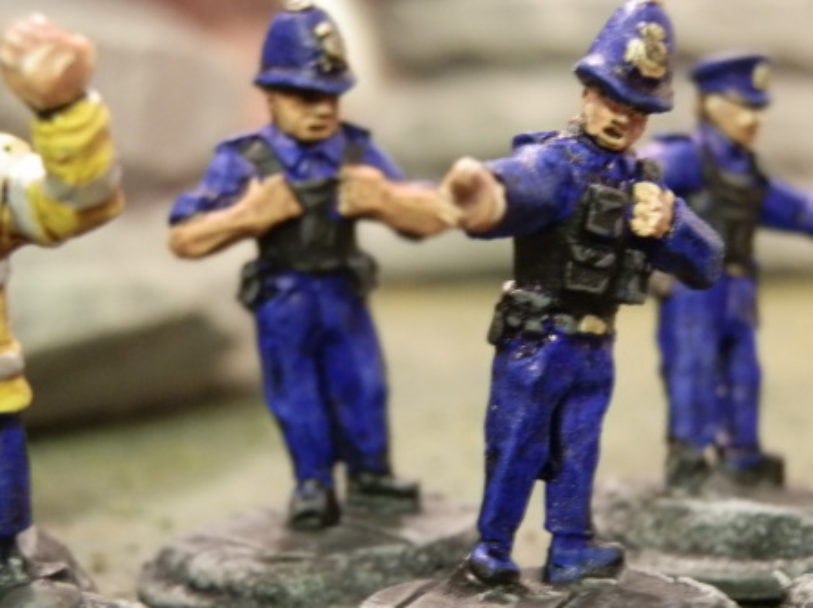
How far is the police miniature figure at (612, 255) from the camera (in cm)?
9.6
